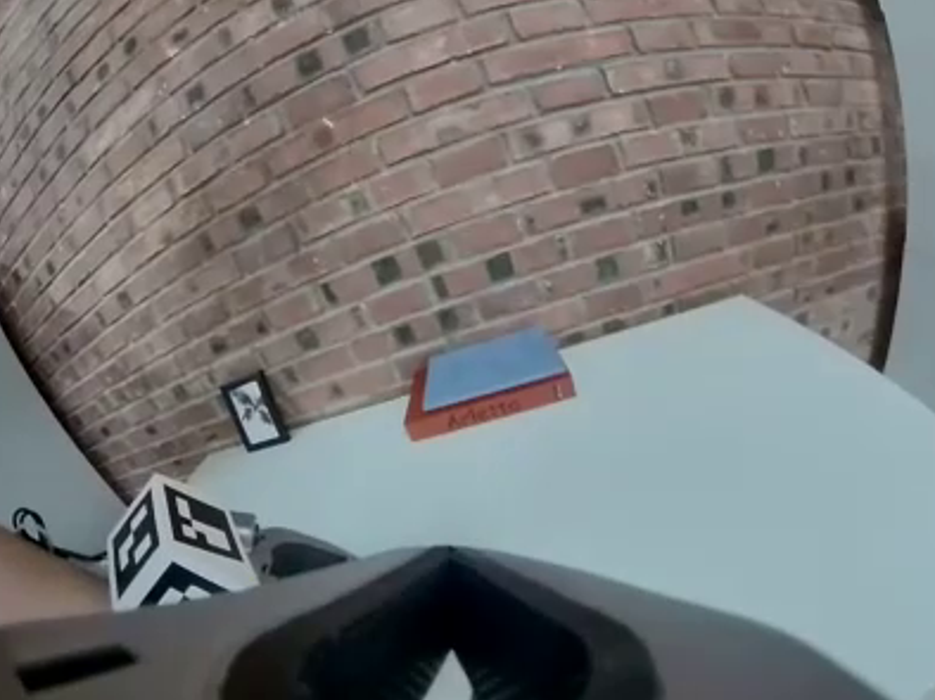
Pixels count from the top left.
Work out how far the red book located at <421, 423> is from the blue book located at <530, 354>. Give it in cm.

19.6 cm

